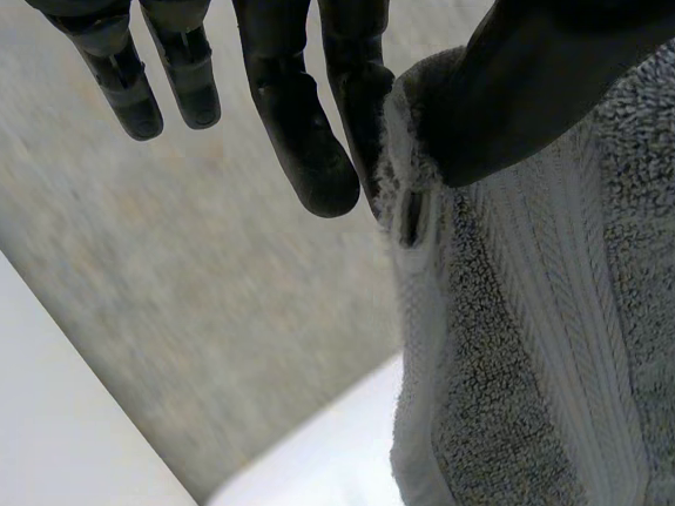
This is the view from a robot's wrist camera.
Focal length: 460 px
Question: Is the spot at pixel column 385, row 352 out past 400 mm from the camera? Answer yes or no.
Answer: Yes.

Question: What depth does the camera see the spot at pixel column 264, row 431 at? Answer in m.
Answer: It's 0.696 m away.

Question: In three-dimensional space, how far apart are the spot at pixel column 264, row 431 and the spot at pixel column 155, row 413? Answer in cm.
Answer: Somewhere around 16.2 cm.

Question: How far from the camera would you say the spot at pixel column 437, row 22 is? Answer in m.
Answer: Depth: 0.725 m.

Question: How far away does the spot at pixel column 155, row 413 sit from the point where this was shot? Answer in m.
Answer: Around 0.671 m.

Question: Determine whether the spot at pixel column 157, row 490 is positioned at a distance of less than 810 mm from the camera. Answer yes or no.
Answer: Yes.

